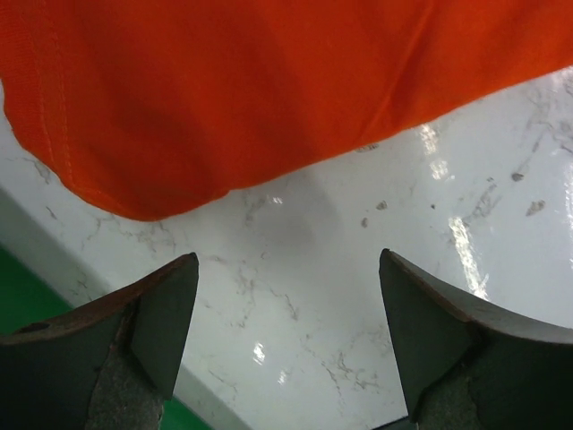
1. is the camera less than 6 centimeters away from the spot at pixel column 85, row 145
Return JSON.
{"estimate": false}
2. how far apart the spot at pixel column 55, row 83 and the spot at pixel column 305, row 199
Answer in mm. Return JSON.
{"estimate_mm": 112}
